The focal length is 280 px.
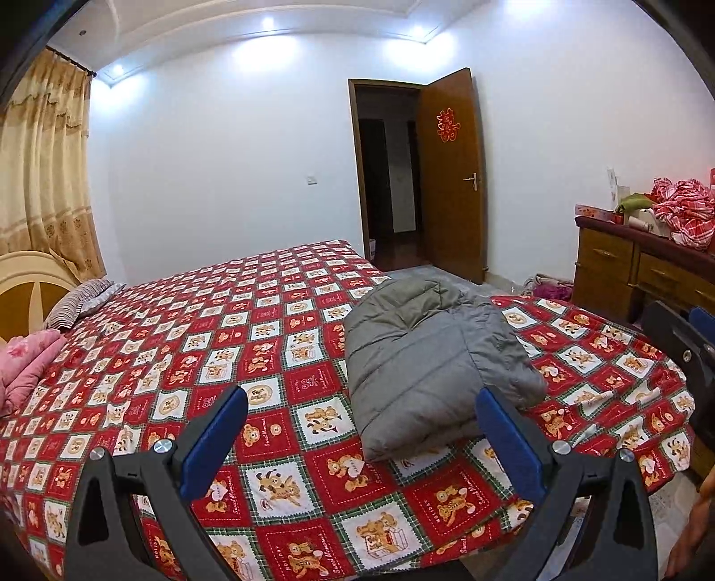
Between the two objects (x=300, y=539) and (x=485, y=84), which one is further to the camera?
(x=485, y=84)

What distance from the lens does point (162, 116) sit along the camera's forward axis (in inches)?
60.02

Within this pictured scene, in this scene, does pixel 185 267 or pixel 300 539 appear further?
pixel 185 267

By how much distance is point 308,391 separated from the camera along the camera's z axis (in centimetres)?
44.8

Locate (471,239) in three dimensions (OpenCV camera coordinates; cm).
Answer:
(111.5, -67.5, 255.6)

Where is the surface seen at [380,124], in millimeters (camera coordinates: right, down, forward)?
(249, -2150, 2738)

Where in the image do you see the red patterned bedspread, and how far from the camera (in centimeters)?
(200, 340), 63.6 centimeters

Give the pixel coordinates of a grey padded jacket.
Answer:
(428,361)

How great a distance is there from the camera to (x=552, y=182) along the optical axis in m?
1.538

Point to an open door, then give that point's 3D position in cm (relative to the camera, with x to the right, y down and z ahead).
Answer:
(452, 174), at (95.1, -136.9, 250.9)

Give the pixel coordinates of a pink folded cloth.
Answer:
(26, 367)

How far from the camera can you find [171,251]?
6.580 ft

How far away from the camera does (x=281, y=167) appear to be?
2.114 metres

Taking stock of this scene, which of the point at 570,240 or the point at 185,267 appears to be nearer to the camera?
the point at 570,240

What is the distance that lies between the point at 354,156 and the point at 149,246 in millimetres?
2054

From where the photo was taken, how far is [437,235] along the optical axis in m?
3.109

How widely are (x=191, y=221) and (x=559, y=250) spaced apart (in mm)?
2994

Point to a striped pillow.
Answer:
[81,300]

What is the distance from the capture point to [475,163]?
2.141 metres

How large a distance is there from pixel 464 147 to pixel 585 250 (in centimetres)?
152.2

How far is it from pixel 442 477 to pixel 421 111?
3.401m

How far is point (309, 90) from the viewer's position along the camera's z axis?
74.82 inches
